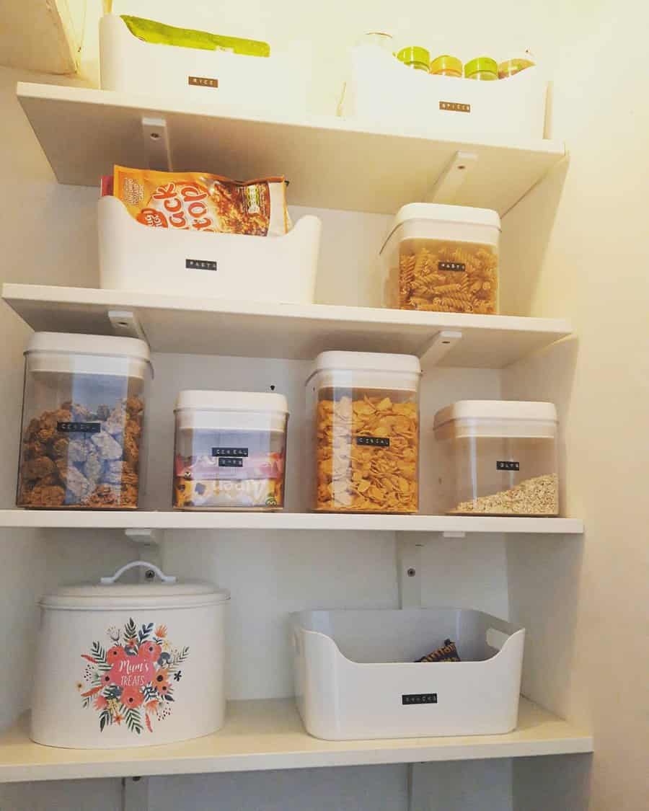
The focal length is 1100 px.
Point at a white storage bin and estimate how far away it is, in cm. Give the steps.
Pixel: (402, 686)
Edge pixels: (294, 670), (520, 675)
Apparent span = √((520 - 294)² + (675 - 670)²) = 226 px
Actual span ≈ 32.5 cm
Depth = focal length · actual span / apparent span = 1100 · 32.5 / 226 = 158.2 cm
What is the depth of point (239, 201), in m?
1.660
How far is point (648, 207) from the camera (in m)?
1.540
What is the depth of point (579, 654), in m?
1.646
